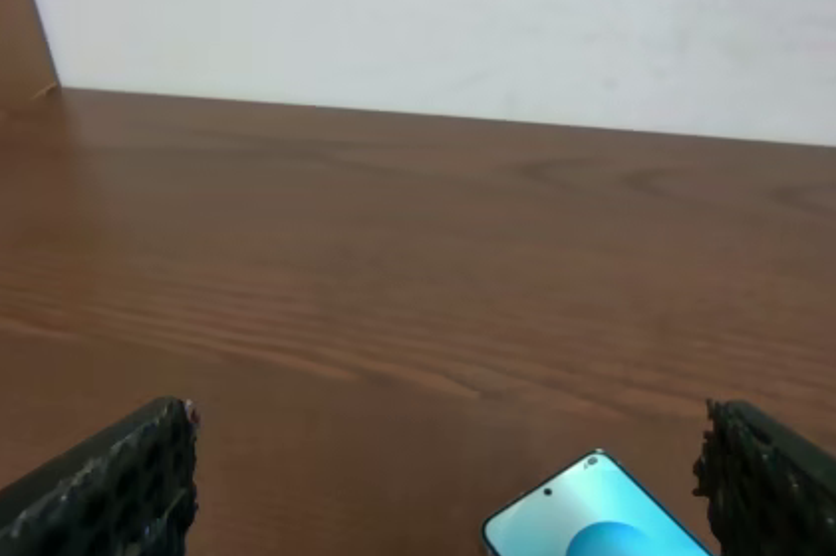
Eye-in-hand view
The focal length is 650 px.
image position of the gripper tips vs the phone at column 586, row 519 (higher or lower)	higher
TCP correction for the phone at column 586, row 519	right: 55 mm, down: 150 mm
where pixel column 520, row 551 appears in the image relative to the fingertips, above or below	below
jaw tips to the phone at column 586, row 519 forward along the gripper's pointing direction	104 mm
